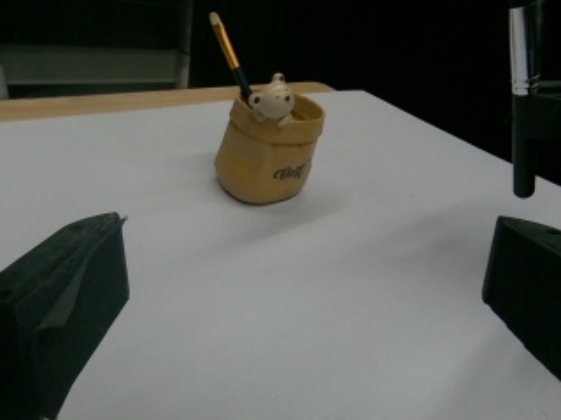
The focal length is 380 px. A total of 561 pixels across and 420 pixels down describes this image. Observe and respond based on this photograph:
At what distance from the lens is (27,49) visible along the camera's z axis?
4.571ft

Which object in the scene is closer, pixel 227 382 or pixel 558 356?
pixel 558 356

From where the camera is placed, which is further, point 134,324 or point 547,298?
point 134,324

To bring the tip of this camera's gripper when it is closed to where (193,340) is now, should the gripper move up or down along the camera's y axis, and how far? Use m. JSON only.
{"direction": "down", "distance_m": 0.064}

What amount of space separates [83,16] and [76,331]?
1.738 meters

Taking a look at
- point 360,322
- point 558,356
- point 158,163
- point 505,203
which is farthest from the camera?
point 505,203

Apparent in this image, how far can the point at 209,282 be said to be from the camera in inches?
9.58

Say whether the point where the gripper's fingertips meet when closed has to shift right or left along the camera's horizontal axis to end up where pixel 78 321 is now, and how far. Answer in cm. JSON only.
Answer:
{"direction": "left", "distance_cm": 4.2}

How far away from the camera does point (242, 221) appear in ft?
0.995

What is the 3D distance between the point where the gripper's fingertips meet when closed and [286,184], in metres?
0.209

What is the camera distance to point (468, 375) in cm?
23.1

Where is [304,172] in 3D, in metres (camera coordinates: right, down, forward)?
(0.020, -0.032, 0.328)

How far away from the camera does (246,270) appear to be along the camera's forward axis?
0.260 meters

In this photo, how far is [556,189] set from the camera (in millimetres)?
497

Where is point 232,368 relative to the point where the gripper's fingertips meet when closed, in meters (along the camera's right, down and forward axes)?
(-0.031, 0.076, 0.085)

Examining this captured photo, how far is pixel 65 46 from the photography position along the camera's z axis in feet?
4.788

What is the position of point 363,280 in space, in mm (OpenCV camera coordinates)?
(60, 52, 278)

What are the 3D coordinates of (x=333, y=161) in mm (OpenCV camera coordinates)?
(59, -54, 426)

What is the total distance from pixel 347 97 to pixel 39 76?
4.540ft

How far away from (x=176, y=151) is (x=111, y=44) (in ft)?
4.797

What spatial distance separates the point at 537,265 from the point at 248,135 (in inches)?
9.37

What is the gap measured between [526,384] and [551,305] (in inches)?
8.21

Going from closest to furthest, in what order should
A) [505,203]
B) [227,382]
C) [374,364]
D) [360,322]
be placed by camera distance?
1. [227,382]
2. [374,364]
3. [360,322]
4. [505,203]

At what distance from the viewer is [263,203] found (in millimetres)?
325

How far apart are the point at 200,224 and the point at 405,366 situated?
0.169m

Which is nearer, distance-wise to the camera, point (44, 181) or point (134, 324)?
point (134, 324)

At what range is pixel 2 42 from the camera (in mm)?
1335
